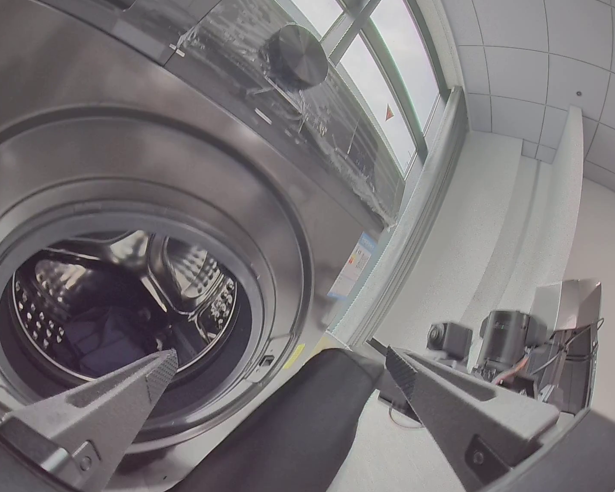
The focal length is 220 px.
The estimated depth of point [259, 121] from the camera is 0.165 m.
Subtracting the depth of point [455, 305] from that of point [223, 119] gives -1.838 m.
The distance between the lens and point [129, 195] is 0.130 m.
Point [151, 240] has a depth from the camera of 0.382 m.
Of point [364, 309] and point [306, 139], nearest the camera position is point [306, 139].
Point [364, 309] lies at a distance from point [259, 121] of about 1.861 m.
